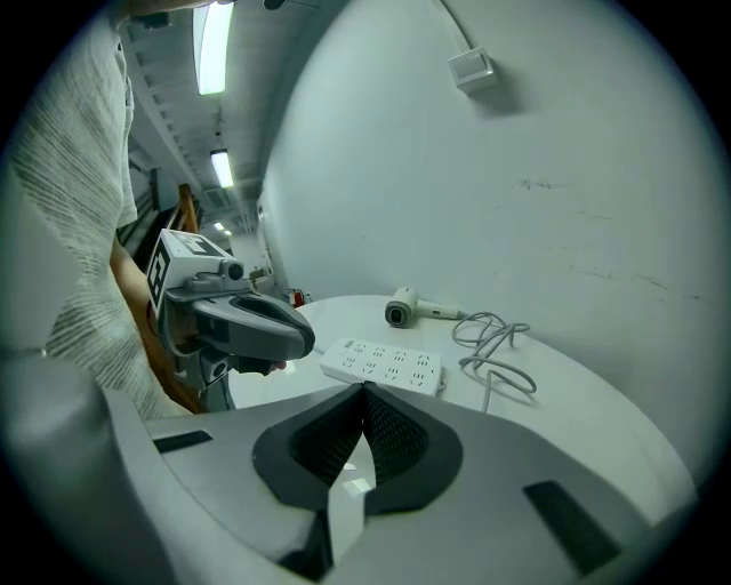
1. How far back from the lens is the dryer located at (403, 311)? [cm]
The camera is separated from the dryer located at (403, 311) by 41 cm.
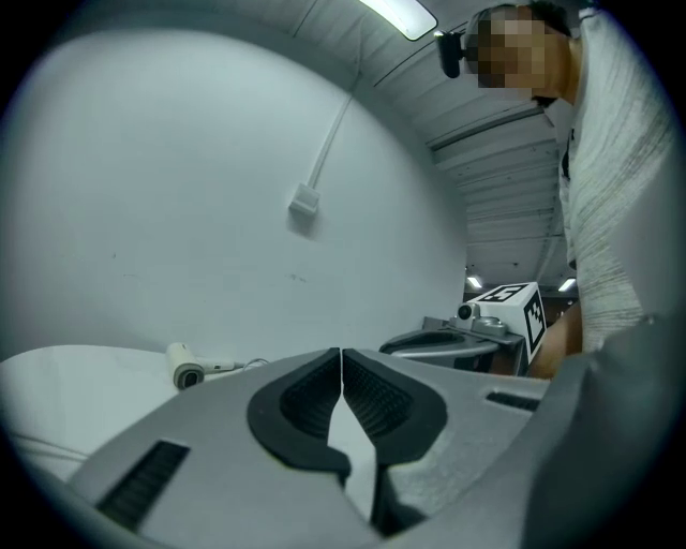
2. How far back from the lens is point (301, 154)? [cm]
The camera is separated from point (301, 154) by 53 cm.
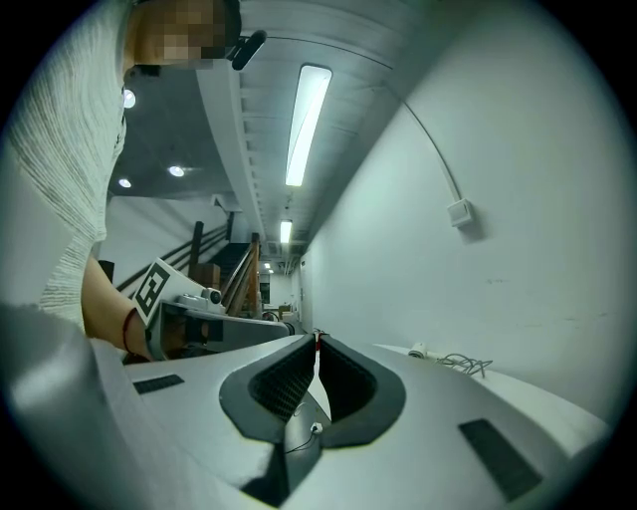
3. How far back from the lens is the dryer located at (419, 352)? [cm]
The camera is separated from the dryer located at (419, 352) by 46 cm.
